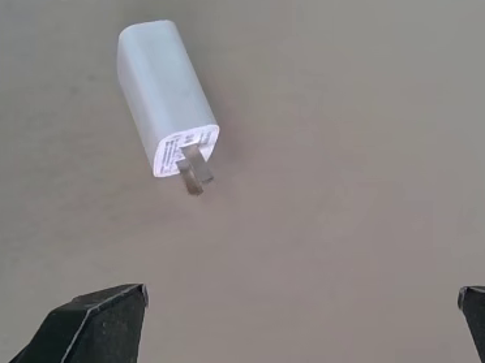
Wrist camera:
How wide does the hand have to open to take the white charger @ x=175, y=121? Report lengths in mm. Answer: 28 millimetres
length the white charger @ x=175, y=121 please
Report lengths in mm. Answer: 67 millimetres
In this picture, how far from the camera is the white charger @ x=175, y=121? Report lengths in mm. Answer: 188 millimetres
